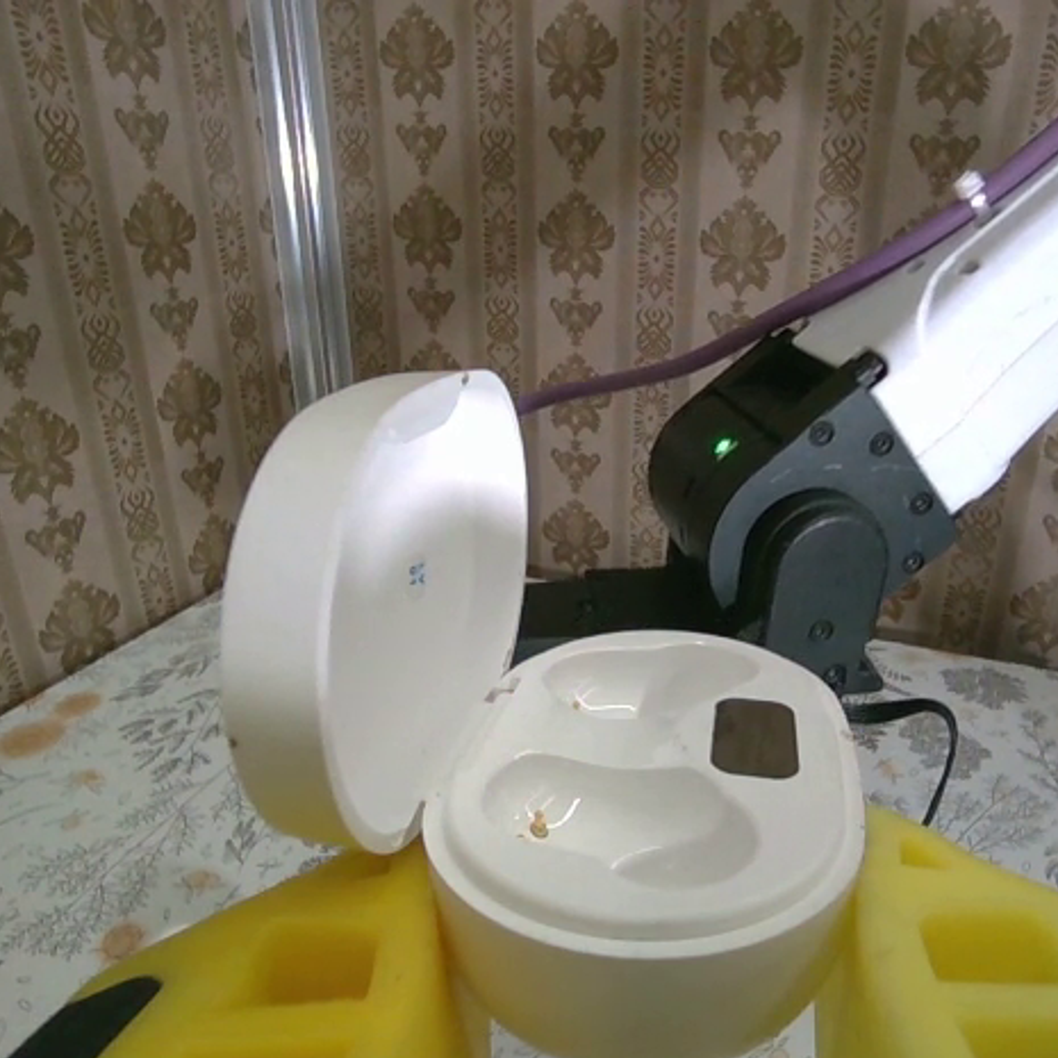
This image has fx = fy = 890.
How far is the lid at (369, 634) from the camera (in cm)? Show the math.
Real span ≈ 3.9 cm
Endpoints: (350, 845), (393, 376)
Span in the image = √((393 - 350)² + (845 - 376)²) = 471 px
Depth = focal length × real span / span in the image = 890 × 3.9 / 471 = 7.4 cm
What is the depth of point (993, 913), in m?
0.068
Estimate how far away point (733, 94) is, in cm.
66.0
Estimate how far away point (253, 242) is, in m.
0.767
